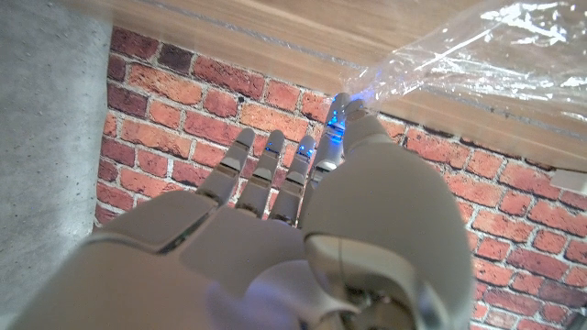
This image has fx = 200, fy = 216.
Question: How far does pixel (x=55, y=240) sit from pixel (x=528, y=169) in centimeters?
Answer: 139.0 cm.

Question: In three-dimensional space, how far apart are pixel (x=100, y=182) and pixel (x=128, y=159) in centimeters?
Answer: 12.3 cm.

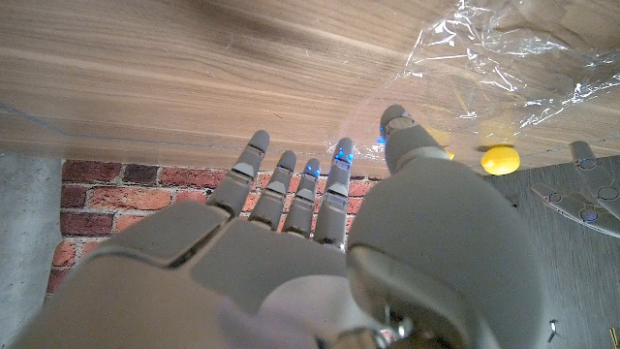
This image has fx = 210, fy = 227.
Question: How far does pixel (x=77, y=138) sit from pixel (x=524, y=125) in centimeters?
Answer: 83.7 cm.

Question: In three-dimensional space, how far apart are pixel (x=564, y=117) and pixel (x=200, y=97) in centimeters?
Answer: 55.2 cm.

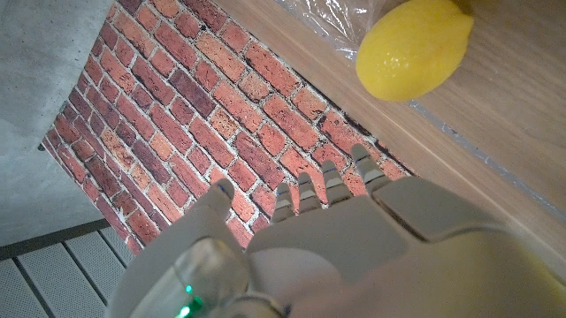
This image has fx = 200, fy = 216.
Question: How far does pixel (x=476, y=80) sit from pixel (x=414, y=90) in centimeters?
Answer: 6.8 cm.

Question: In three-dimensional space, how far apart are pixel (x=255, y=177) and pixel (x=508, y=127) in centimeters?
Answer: 50.1 cm.

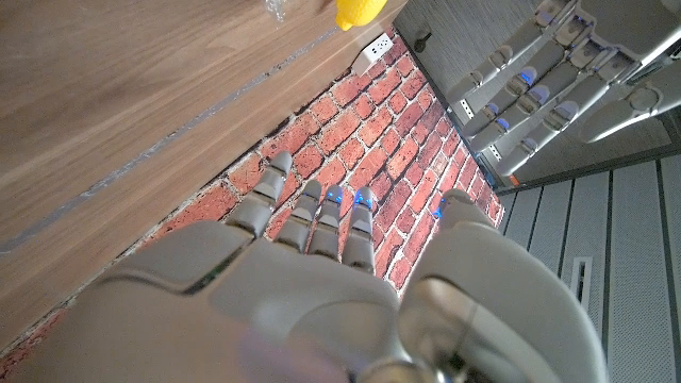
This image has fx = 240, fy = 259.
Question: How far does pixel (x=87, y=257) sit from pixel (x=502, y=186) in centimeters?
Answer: 262.9 cm.

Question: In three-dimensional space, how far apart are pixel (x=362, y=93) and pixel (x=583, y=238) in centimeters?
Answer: 167.4 cm.

